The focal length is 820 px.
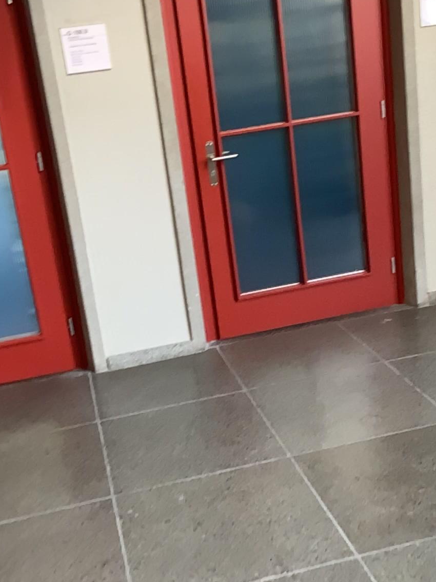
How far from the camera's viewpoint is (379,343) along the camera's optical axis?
418 cm

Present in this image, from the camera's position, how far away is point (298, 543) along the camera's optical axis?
262cm

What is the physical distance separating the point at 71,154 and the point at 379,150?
64.4 inches

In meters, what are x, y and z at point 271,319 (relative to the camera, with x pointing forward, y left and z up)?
(4.49, -0.29, -0.16)

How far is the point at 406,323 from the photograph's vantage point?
4400mm

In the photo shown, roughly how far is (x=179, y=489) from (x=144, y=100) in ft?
6.34

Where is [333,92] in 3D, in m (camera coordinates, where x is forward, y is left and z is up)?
(4.29, -0.61, 1.04)

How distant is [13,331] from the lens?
4208 millimetres

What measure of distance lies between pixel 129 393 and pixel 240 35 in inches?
73.2

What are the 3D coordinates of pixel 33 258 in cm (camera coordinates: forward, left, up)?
(412, 93, 16)

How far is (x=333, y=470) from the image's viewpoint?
3016mm

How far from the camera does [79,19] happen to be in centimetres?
381

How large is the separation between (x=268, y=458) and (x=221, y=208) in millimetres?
1559

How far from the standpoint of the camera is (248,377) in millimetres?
3945

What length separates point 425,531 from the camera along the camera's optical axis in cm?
259

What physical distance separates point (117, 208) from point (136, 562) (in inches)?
77.1

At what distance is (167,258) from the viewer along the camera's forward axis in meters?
4.22
